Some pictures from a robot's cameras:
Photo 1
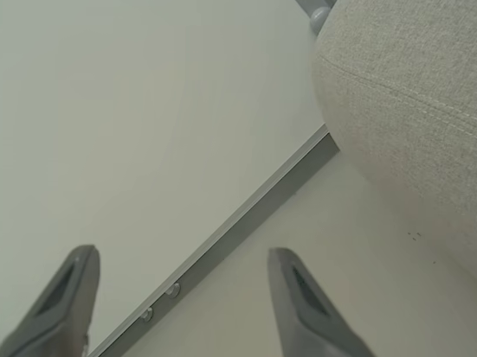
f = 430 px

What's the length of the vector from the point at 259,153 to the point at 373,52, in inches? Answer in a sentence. From the point at 259,153 to the point at 373,52 it is 18.4 in.
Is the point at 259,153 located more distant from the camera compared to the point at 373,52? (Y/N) Y.
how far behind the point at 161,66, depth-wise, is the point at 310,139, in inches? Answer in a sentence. Seen from the camera, the point at 310,139 lies further off than the point at 161,66 by about 5.2 in.
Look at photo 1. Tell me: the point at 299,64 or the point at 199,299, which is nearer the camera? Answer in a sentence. Comparing how far the point at 299,64 and the point at 199,299 are from the camera, the nearer is the point at 299,64.
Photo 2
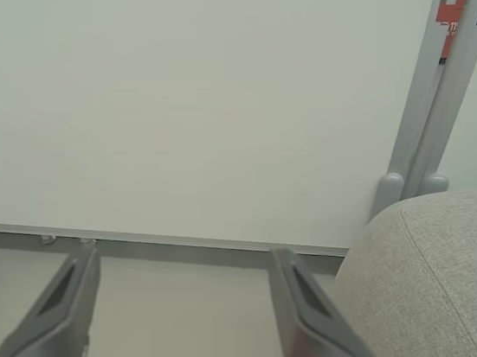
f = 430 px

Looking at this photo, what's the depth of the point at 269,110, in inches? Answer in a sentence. The camera depth at the point at 269,110 is 29.2 in.
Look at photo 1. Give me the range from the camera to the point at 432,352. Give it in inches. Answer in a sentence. The distance between the camera and the point at 432,352 comes out to 20.8 in.
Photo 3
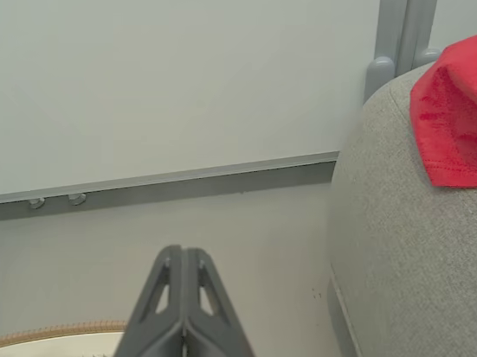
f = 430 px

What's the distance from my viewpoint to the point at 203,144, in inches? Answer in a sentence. From the viewpoint of this photo, the point at 203,144 is 31.4 in away.
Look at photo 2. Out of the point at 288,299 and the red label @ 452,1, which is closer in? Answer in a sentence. Of the point at 288,299 and the red label @ 452,1, nearest the camera position is the point at 288,299.
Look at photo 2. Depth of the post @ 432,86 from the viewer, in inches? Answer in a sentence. The post @ 432,86 appears at a camera distance of 28.8 in.
